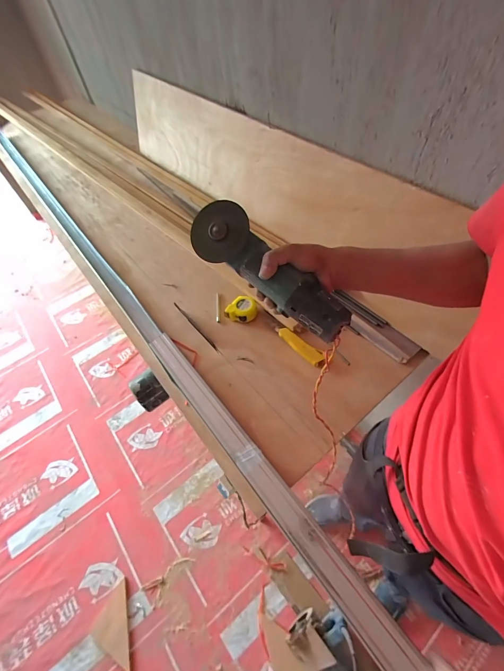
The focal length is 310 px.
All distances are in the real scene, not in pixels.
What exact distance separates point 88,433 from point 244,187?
1.445 m

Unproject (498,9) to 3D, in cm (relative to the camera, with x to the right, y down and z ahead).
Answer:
(30.4, -40.3, 37.9)

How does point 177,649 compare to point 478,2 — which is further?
point 177,649

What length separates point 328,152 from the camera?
736mm

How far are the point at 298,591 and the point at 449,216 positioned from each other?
4.471ft

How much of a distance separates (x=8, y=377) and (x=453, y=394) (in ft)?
7.707

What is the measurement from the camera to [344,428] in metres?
0.643

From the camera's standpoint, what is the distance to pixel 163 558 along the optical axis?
50.00 inches

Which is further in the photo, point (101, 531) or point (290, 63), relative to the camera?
point (101, 531)

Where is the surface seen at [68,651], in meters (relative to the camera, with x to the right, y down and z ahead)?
(-0.675, 1.165, 1.132)

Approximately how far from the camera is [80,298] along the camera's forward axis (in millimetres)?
2268

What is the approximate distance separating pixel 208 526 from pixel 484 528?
4.224 ft

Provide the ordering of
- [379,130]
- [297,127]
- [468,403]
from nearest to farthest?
[468,403] < [379,130] < [297,127]

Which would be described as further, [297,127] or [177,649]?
[177,649]

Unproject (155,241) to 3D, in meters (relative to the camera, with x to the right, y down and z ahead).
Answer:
(-0.356, -0.348, 1.137)

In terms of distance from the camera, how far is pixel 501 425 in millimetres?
265

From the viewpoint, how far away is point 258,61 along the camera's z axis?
0.859 meters

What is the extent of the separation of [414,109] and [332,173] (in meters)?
0.230

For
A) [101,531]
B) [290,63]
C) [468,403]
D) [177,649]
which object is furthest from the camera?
[101,531]

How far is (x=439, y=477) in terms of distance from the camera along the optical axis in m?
0.337

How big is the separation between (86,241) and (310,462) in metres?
1.088

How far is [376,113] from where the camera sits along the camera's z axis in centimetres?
59.5

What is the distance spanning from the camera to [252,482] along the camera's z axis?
58.4cm
